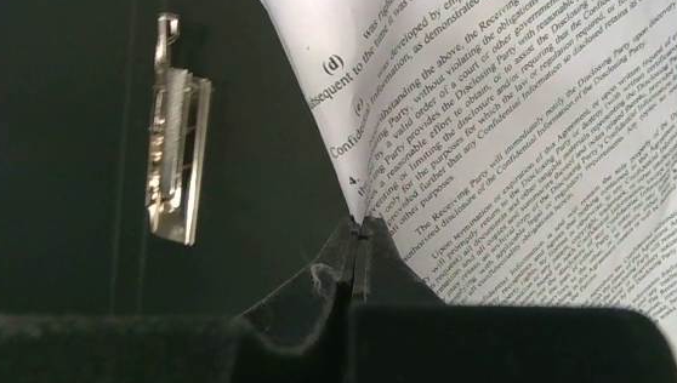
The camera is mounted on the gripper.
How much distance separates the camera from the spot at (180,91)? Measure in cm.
about 30.7 cm
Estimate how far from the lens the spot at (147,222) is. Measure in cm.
about 33.8 cm
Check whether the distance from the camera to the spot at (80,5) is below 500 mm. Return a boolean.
true
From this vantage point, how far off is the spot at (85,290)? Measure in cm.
about 36.2 cm
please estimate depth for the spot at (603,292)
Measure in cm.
about 23.0 cm
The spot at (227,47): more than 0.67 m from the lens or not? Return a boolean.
false
